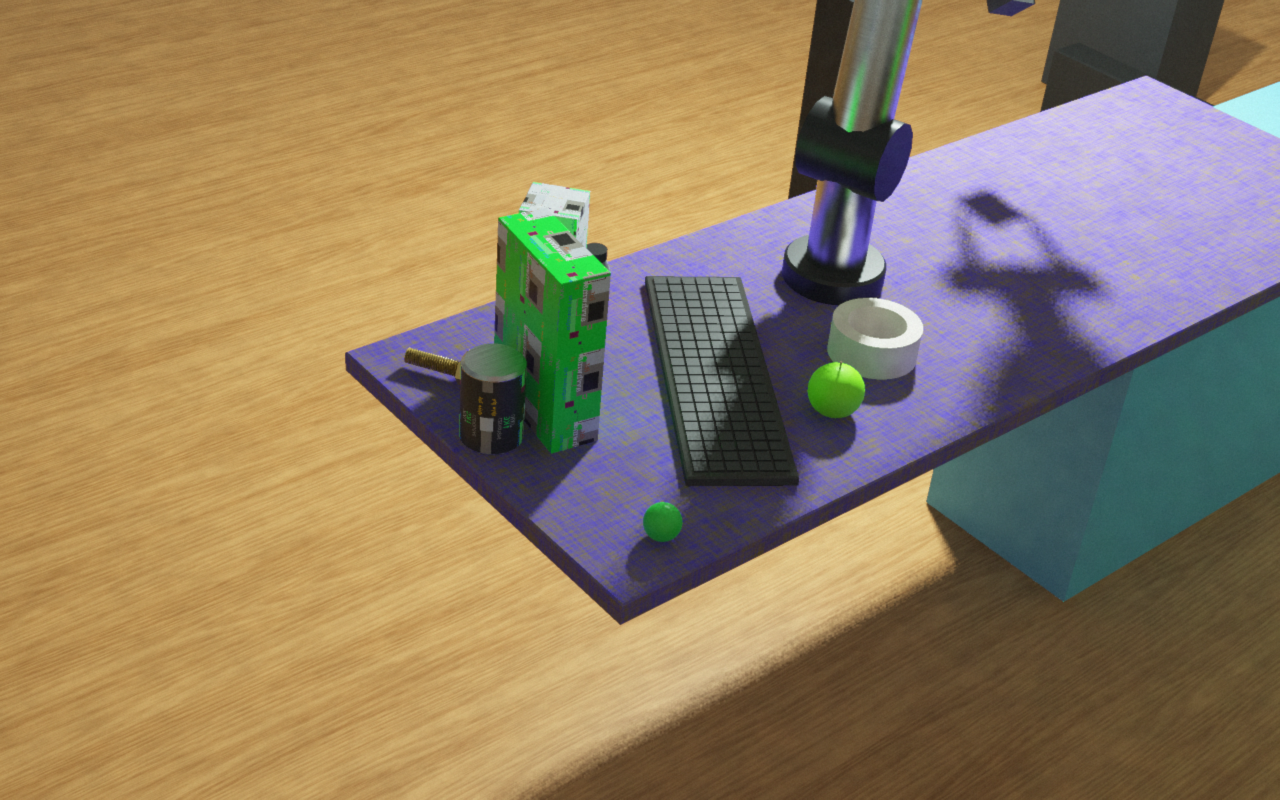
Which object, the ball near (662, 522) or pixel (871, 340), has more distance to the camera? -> pixel (871, 340)
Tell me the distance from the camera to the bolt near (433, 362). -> 2.02 m
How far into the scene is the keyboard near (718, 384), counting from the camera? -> 2.04 m
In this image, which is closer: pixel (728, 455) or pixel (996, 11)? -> pixel (728, 455)
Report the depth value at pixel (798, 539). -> 2.98 m
